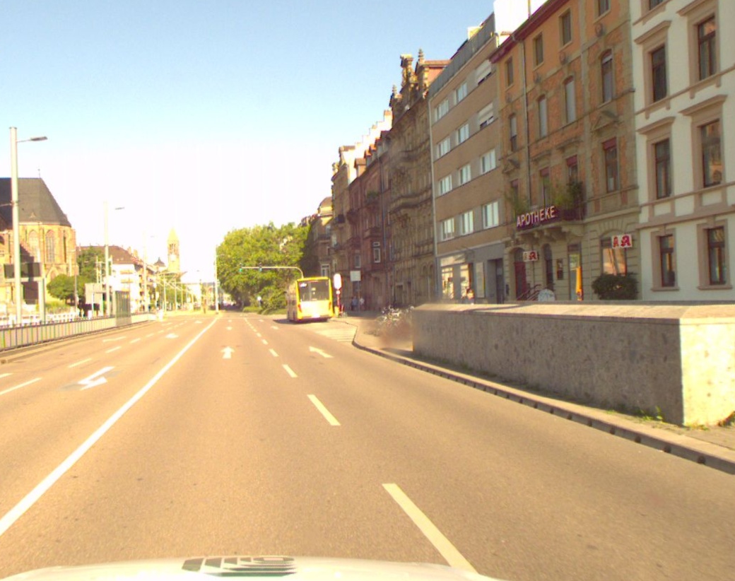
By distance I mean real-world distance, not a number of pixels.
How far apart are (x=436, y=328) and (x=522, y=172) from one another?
24160mm

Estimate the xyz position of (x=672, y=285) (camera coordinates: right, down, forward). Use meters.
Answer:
(10.77, -0.15, 28.15)

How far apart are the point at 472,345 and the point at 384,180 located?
189 ft

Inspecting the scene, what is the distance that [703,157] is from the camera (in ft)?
85.7

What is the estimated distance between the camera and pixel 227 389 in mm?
12407

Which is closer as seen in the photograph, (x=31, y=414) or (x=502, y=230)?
(x=31, y=414)

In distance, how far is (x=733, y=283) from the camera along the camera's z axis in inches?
976

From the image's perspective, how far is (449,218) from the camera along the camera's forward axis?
52.5 meters

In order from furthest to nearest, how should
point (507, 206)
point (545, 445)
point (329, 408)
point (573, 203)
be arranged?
point (507, 206) > point (573, 203) > point (329, 408) > point (545, 445)

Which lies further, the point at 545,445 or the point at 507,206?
the point at 507,206

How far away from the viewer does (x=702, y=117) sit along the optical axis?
26062mm

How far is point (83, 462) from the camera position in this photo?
6519 mm

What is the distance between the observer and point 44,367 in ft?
61.6

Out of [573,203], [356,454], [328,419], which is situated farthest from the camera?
[573,203]

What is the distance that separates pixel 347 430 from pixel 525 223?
29.7 meters

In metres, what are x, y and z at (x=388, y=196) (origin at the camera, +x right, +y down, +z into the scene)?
(1.37, -9.25, 69.88)

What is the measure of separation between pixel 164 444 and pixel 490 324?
798cm

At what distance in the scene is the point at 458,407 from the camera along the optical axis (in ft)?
35.0

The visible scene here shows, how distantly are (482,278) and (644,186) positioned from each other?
57.5 ft

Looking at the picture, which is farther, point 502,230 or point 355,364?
point 502,230

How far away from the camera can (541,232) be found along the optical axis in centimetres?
3596

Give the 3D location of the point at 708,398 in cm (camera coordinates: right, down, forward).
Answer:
(360, 117, 847)

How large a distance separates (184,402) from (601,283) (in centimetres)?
2253
